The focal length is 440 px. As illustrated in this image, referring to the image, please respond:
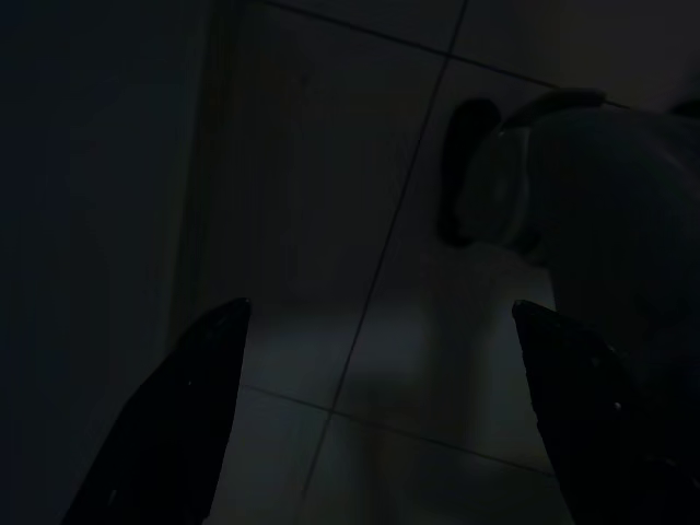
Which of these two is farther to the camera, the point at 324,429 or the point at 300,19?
the point at 324,429

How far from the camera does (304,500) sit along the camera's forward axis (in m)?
0.799

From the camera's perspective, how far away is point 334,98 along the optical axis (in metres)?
0.545

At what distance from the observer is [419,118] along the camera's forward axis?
0.545 metres

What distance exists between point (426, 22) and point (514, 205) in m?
0.309

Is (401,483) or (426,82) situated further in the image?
(401,483)

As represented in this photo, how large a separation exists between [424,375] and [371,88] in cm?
41.8

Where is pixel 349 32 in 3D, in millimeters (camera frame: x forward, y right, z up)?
(518, -5, 279)

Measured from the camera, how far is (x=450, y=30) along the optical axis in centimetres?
51.3

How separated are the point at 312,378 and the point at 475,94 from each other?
470mm

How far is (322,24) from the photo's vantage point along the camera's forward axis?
51.7 centimetres

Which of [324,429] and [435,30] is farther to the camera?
[324,429]

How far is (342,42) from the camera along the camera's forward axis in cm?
52.2

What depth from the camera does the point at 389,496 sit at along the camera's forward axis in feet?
2.586

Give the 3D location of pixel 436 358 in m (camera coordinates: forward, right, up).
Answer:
(0.657, 0.125, -0.138)

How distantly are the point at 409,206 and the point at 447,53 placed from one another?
190mm

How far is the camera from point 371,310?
63.5 cm

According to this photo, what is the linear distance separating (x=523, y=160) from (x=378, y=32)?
12.22 inches

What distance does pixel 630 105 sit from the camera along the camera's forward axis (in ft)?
1.718

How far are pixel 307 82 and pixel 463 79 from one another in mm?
189

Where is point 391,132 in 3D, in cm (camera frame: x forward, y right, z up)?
(55.4, 4.8, 16.9)
